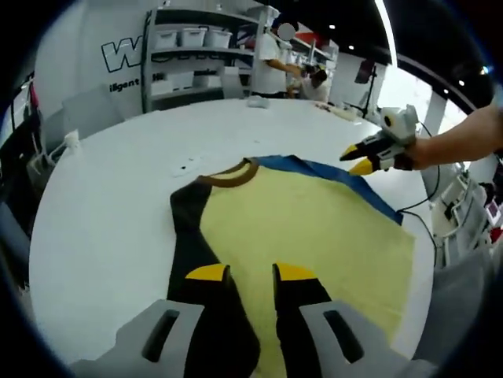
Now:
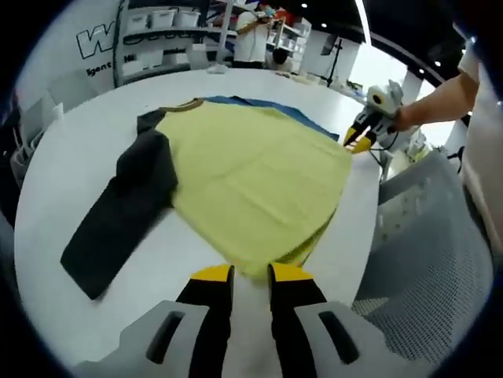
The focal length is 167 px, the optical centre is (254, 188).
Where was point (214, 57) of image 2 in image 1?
[246, 81]
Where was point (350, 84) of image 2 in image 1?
[380, 111]
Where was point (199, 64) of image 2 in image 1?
[232, 89]
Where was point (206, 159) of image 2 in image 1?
hidden
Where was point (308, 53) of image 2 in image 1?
[337, 77]
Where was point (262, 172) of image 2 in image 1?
hidden
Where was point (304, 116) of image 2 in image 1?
[373, 188]
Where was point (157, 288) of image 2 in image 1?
out of view
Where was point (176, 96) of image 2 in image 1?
[220, 149]
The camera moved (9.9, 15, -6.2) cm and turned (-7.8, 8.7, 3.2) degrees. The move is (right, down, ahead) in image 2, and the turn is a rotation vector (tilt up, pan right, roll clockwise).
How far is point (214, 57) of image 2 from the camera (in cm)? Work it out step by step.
Same point in image 1: (246, 81)
Lens distortion: too large to triangulate
Estimated depth ≈ 201.7 cm
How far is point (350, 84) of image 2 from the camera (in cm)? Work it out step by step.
Same point in image 1: (380, 111)
Lens distortion: too large to triangulate
Estimated depth ≈ 286.7 cm
